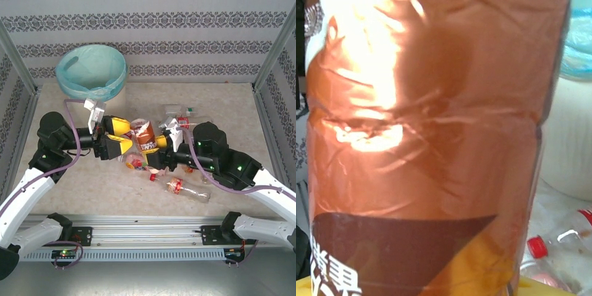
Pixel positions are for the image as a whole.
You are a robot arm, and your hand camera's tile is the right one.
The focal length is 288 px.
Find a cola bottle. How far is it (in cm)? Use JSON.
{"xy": [590, 227], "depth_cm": 38.4}
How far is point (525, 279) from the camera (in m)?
0.082
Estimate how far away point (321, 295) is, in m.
0.063
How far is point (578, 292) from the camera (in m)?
0.386
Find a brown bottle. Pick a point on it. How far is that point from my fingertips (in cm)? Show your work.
Where the fingertips would meet: pixel (415, 284), depth ≈ 9.3 cm
Brown bottle: pixel (428, 166), depth ≈ 5.0 cm
Forward = object depth − fingertip depth = 5.0 − 9.3 = -4.3 cm
Right of the fingertips ≈ 0.2 cm
Down from the fingertips ≈ -3.7 cm
Total distance = √(forward² + right² + down²) = √((-4.3)² + 0.2² + (-3.7)²) = 5.7 cm
